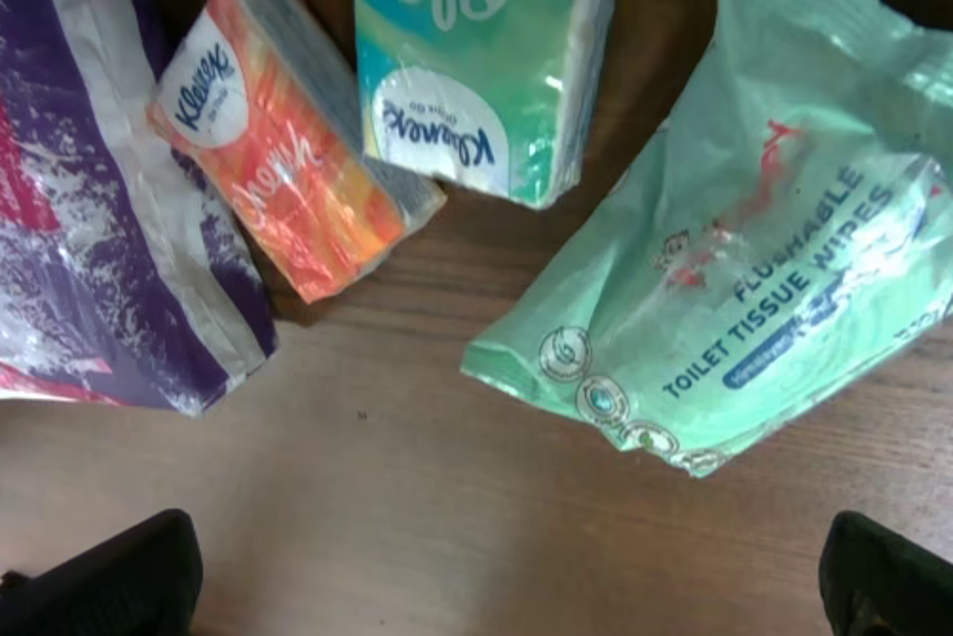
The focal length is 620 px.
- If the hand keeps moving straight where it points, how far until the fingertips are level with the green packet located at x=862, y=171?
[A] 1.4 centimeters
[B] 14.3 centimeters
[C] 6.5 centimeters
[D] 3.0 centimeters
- D
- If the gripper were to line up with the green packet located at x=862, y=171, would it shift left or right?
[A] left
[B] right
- B
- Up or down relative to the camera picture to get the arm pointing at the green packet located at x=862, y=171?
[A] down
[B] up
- B
